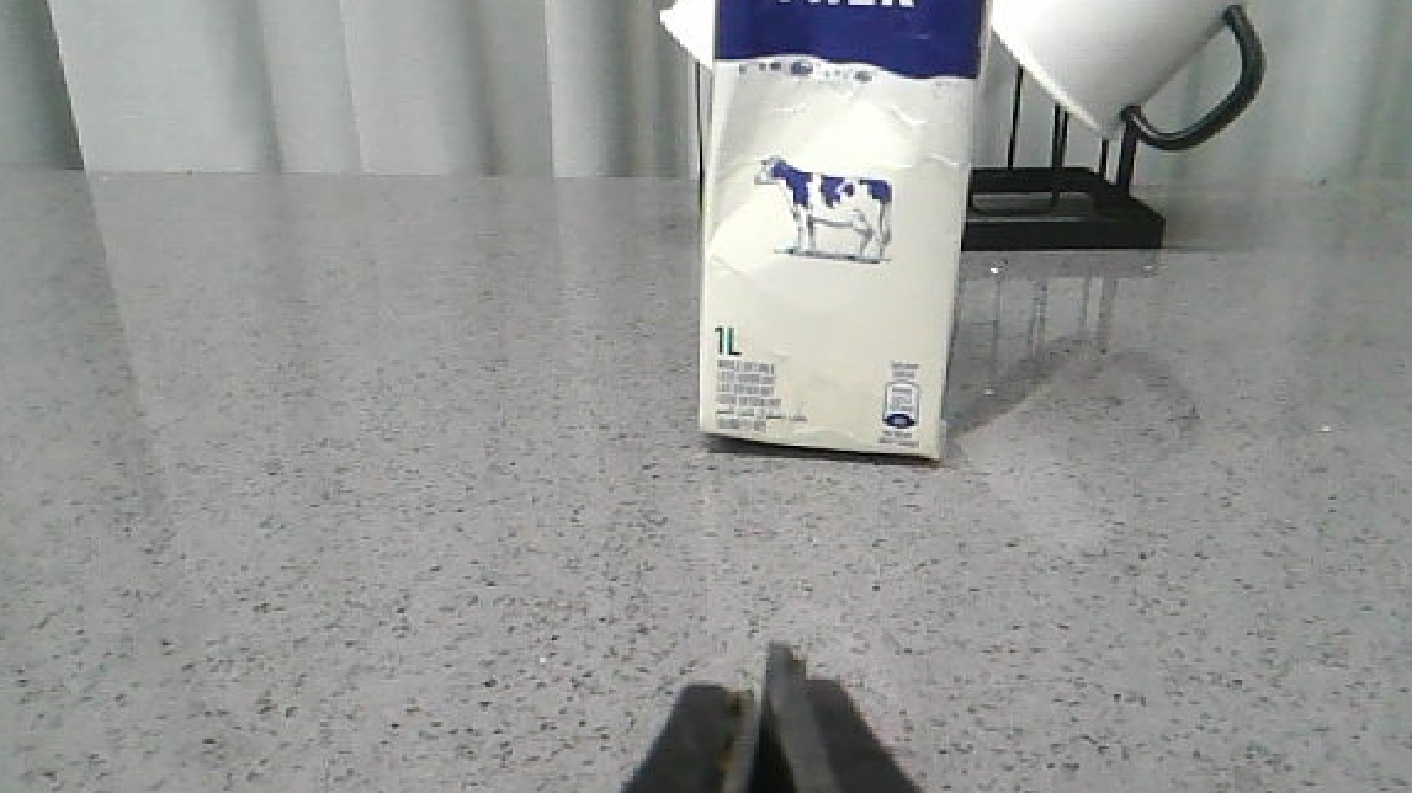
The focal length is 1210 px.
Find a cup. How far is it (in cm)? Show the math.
Location: (1102, 20)
Edges: (1009, 48), (1260, 48)
Size in pixels = 1260 - 1009 = 251 px
Physical size ~ 10.7 cm
Depth = focal length * physical size / size in pixels = 1210 * 10.7 / 251 = 51.6 cm
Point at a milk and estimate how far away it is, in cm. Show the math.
Location: (848, 45)
Edges: (709, 187), (965, 202)
Size in pixels = sqrt((965 - 709)**2 + (202 - 187)**2) = 256 px
Physical size ~ 7.0 cm
Depth = focal length * physical size / size in pixels = 1210 * 7.0 / 256 = 33.1 cm
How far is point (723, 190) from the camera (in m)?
0.335
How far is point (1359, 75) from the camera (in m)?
0.728
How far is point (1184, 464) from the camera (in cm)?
36.3
